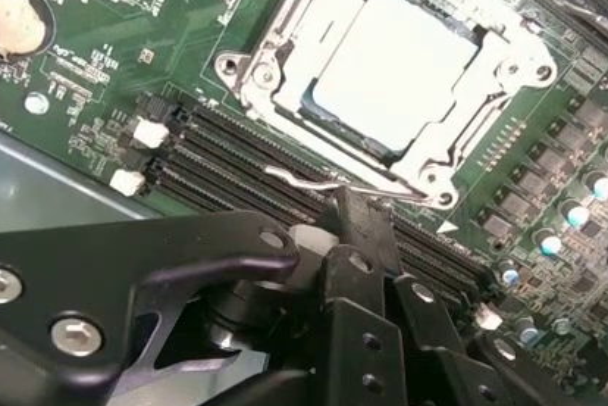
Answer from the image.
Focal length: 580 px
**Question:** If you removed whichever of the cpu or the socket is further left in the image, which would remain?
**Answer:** the cpu

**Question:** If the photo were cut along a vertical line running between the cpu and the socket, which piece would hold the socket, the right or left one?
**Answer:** left

